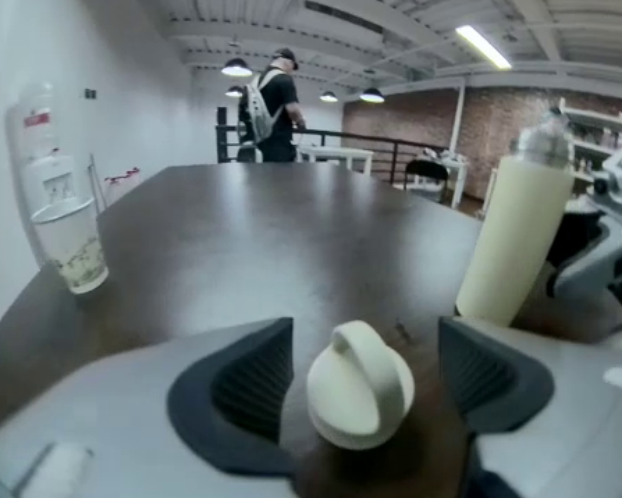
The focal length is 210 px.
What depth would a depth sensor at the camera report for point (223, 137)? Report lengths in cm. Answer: 234
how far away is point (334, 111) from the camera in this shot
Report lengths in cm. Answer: 488
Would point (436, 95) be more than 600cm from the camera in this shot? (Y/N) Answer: N.
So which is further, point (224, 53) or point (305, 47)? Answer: point (224, 53)
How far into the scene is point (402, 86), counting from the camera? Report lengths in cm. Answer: 363
